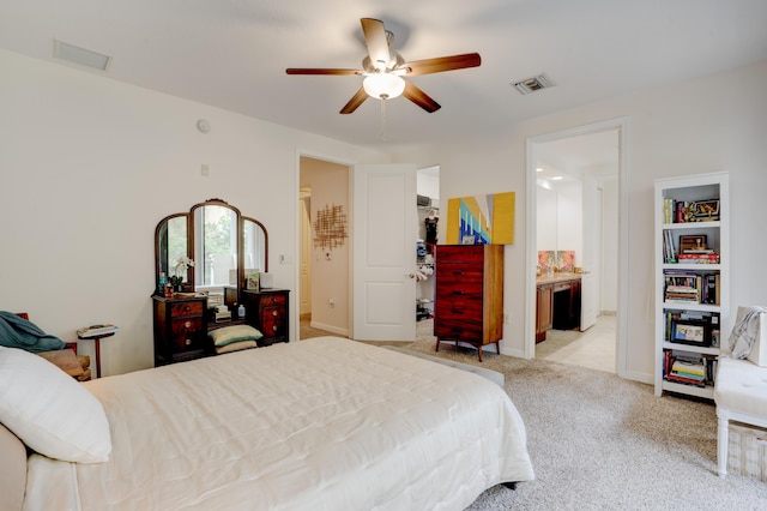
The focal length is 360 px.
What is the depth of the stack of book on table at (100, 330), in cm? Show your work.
Edges: (76, 334), (118, 328)
Physical size ≈ 34.8 cm
Size in the image = √((118 - 76)² + (334 - 328)²) = 42 px
Depth = focal length × physical size / size in the image = 360 × 34.8 / 42 = 298.3 cm
